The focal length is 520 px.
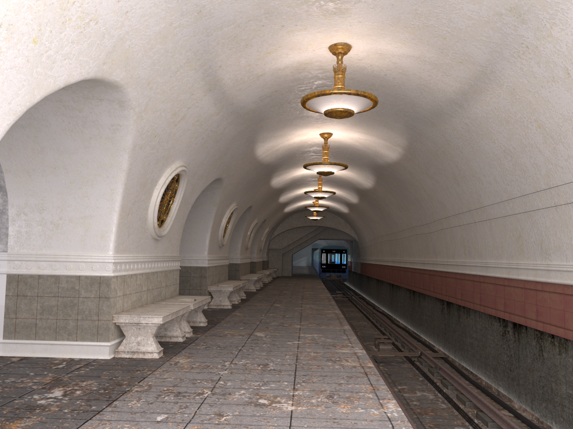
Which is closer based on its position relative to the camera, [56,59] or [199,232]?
[56,59]

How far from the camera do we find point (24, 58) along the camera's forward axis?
3604 millimetres

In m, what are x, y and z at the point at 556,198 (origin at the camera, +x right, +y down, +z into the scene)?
(3.39, -0.20, 6.53)

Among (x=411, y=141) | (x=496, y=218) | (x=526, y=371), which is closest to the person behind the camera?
(x=526, y=371)

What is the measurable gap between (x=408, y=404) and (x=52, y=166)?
21.3 feet

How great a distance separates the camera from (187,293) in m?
12.2

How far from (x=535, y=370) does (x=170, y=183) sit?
6.04 m

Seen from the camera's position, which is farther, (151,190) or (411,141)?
(411,141)

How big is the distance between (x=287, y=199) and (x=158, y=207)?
1453cm

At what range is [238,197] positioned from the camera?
13.9 metres

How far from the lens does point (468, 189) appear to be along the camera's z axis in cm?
947

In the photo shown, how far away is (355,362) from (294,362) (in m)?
0.73

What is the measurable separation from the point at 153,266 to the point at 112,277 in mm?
1653

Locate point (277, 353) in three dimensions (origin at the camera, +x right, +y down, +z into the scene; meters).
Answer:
(-0.11, 1.79, 6.73)

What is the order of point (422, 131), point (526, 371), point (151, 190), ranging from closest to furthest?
point (151, 190)
point (526, 371)
point (422, 131)

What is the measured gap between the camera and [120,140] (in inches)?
231

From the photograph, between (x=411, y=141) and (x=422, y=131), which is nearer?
(x=422, y=131)

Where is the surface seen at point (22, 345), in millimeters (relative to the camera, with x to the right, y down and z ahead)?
(-3145, 1569, 6207)

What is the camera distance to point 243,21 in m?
5.58

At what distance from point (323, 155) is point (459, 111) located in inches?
172

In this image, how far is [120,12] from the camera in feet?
13.7

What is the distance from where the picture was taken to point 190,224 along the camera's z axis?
12.2 metres

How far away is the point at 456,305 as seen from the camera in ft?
38.1
